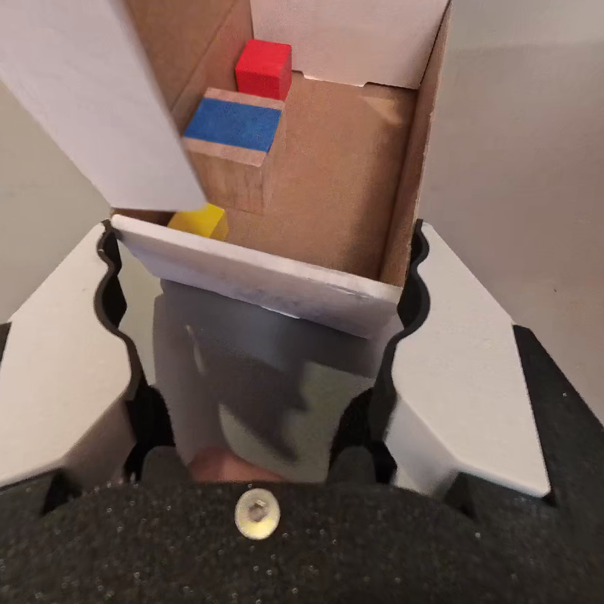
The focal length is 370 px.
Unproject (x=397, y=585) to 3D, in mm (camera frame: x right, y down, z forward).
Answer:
(11, 33, 49)

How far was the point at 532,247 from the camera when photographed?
0.593 feet

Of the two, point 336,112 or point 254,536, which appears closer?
point 254,536

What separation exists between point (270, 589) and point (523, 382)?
6.0 centimetres

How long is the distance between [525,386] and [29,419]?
9.3 centimetres

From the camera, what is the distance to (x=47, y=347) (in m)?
0.07

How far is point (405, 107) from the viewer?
204mm

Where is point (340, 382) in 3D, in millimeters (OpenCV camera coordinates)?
(14, 31, 159)

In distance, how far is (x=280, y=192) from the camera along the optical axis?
185 mm

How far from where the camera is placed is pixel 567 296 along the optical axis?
6.83 inches

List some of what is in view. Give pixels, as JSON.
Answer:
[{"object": "mailer box", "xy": [414, 151]}]

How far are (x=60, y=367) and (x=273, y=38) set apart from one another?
20.9 centimetres

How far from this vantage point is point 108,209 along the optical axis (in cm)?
18.3

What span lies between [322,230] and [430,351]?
10.7cm

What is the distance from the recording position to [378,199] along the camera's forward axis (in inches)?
7.30

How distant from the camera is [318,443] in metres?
0.15
